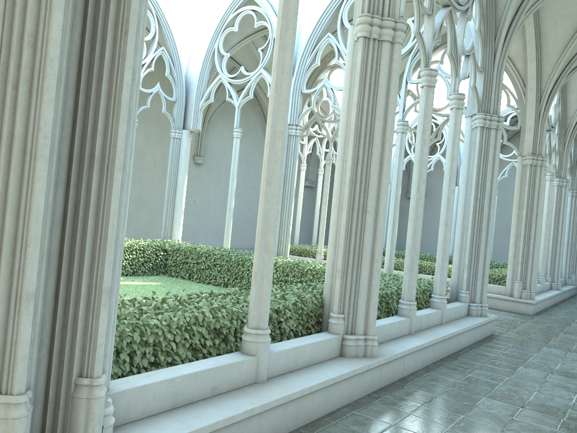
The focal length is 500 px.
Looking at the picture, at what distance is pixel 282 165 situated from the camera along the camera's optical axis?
14.2ft

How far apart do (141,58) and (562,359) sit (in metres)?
7.74

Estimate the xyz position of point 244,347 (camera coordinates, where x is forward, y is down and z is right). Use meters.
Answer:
(4.24, 1.11, -0.38)

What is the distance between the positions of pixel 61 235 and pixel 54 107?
69cm

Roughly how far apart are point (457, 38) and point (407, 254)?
12.4ft

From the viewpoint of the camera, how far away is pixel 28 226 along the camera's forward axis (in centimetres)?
237

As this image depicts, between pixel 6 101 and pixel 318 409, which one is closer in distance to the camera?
pixel 6 101

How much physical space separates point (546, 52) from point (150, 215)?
45.5 ft

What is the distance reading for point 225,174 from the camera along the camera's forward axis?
2195cm

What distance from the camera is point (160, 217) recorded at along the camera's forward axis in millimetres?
19257

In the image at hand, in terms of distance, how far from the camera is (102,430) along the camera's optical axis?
280cm

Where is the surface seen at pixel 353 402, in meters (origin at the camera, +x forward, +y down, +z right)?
(5.02, 1.86, 0.65)

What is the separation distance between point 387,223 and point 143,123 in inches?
490

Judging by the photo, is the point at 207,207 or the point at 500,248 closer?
the point at 207,207

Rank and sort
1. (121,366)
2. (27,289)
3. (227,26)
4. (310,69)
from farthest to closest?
(227,26)
(310,69)
(121,366)
(27,289)

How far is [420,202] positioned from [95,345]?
17.2 feet

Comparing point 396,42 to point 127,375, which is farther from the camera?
point 396,42

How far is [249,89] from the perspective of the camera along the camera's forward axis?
12.9 meters

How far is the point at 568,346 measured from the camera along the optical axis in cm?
898

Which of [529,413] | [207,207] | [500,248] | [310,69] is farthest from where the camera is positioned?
[500,248]

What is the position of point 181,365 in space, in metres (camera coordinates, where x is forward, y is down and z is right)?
(3.78, 1.12, -0.81)

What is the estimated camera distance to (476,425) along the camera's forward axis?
15.4 ft

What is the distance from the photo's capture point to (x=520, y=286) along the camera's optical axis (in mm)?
12823
